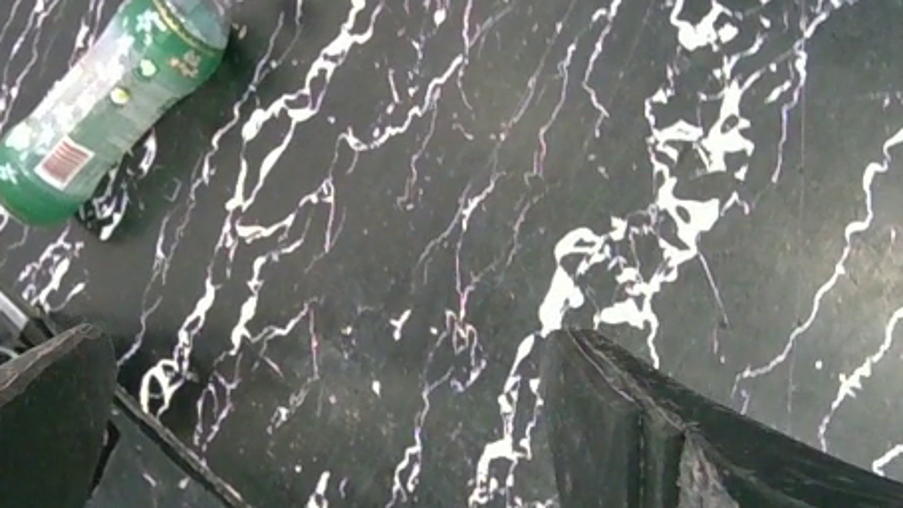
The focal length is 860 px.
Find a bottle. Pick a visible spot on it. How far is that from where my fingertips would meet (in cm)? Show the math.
Where the fingertips would meet: pixel (324, 344), depth ≈ 14.9 cm
Bottle: pixel (151, 58), depth ≈ 49.3 cm
Ahead = object depth − fingertip depth = 49.3 − 14.9 = 34.4 cm
Right of the fingertips ≈ -11.8 cm
Down from the fingertips ≈ -12.4 cm
Straight-line distance = √(ahead² + right² + down²) = √(34.4² + (-11.8)² + (-12.4)²) = 38.4 cm
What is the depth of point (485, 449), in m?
0.400
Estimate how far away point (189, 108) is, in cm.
54.8
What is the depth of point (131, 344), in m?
0.540
